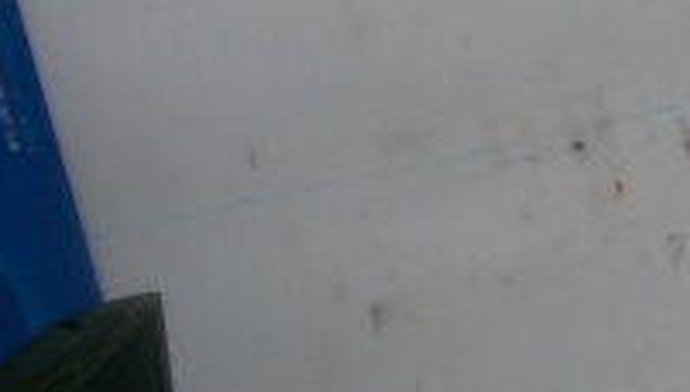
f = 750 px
What's the depth to pixel (365, 5)?
a. 221 mm
b. 388 mm
-> a.
Checking: how far is pixel (276, 266) from my camera right now?
a. 351 mm
b. 224 mm
-> b.
From pixel (314, 259), how far is pixel (492, 46)?
a. 273 mm
b. 81 mm
c. 501 mm
d. 148 mm
-> b.
Where along the depth axis is pixel (214, 118), counting from the camera?
a. 33 mm
b. 63 mm
c. 120 mm
d. 226 mm
-> d.
